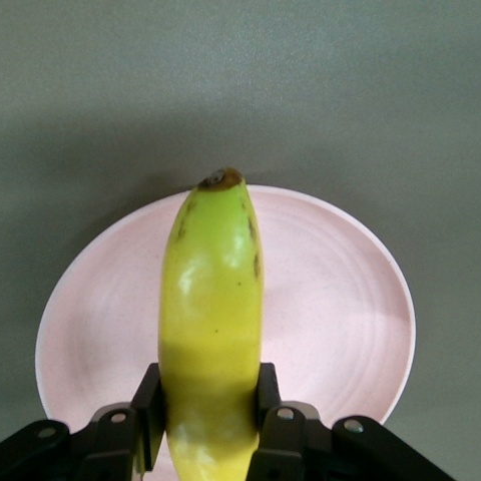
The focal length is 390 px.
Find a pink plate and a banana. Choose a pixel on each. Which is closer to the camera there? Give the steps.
Pink plate: at (338, 310), depth ~ 22.0 cm
Banana: at (212, 265), depth ~ 12.8 cm
Depths: 12.8 < 22.0
Closer to the camera: banana
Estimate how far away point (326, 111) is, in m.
0.189
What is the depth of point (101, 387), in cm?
21.2
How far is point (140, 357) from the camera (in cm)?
21.4
